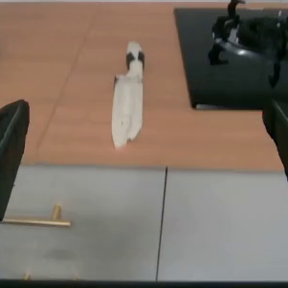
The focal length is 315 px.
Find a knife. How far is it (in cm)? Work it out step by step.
Location: (128, 104)
Edge pixels: (113, 94), (142, 95)
Apparent span = √((142 - 113)² + (95 - 94)²) = 29 px
Actual span ≈ 3.9 cm
Distance from the camera = focal length · actual span / apparent span = 315 · 3.9 / 29 = 42.4 cm
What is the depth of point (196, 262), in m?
0.606
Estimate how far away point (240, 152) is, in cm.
35.4
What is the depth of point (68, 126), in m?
0.382
